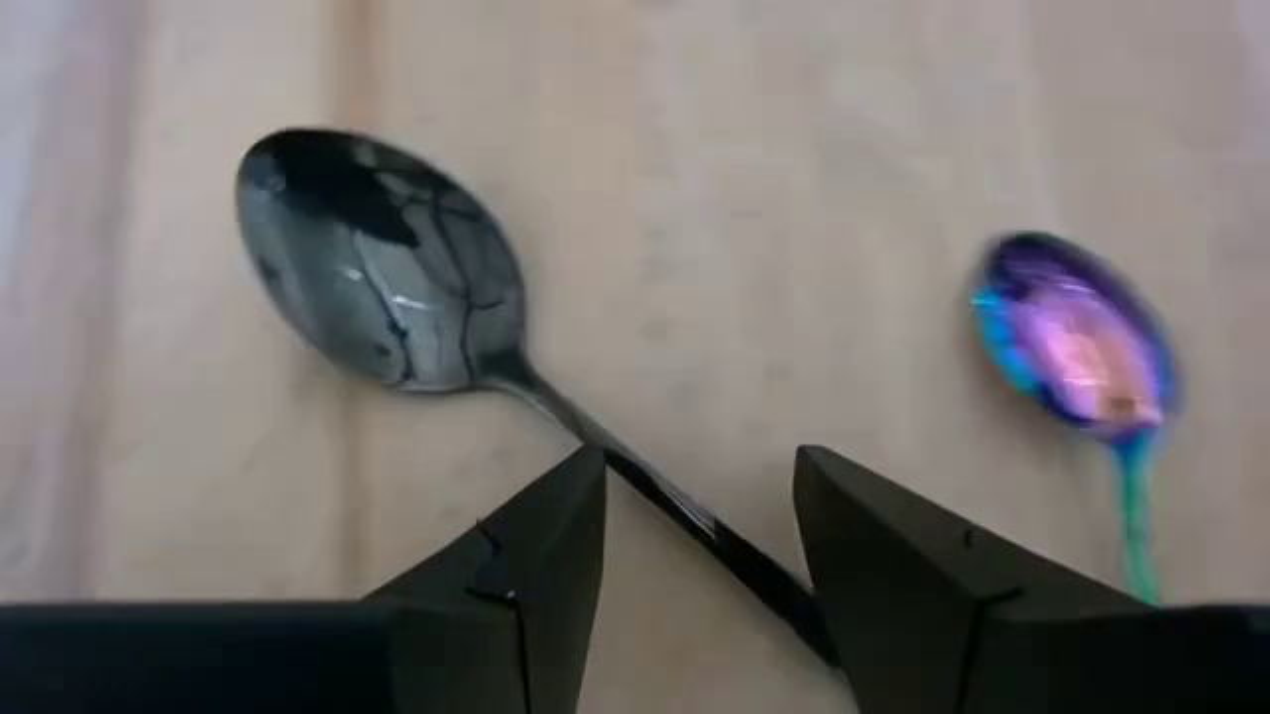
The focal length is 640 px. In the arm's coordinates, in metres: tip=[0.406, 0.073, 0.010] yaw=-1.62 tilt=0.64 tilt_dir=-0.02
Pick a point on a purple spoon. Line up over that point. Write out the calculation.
Purple spoon: pixel (1076, 357)
Spot straight below the gripper: (698, 472)
Gap right in the image ≈ 0.065 m
Gap up in the image ≈ 0.018 m
Image right, in the arm's axes = (cos(yaw), sin(yaw)) = (cos(-1.62), sin(-1.62)) = (-0.049, -0.999)
Image up, in the arm's axes = (-sin(yaw), cos(yaw)) = (0.999, -0.049)
Move = gap right × image right + gap up × image up = 0.065 × (-0.049, -0.999) + 0.018 × (0.999, -0.049) = (0.015, -0.066) m
Target = tip + move = (0.406, 0.073) + (0.015, -0.066) = (0.421, 0.007) m
Length of the move = √(0.015² + (-0.066)²) = 0.068 m
Lined up already (within 0.02 m)? 0.068 ≥ 0.02, so no
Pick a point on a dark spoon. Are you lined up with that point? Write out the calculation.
Dark spoon: pixel (381, 260)
Spot straight below the gripper: (698, 472)
Gap right in the image ≈ -0.054 m
Gap up in the image ≈ 0.032 m
Image right, in the arm's axes = (cos(yaw), sin(yaw)) = (cos(-1.62), sin(-1.62)) = (-0.049, -0.999)
Image up, in the arm's axes = (-sin(yaw), cos(yaw)) = (0.999, -0.049)
Move = gap right × image right + gap up × image up = -0.054 × (-0.049, -0.999) + 0.032 × (0.999, -0.049) = (0.035, 0.052) m
Target = tip + move = (0.406, 0.073) + (0.035, 0.052) = (0.441, 0.125) m
Length of the move = √(0.035² + 0.052²) = 0.063 m
Lined up (within 0.02 m)? 0.063 ≥ 0.02, so no
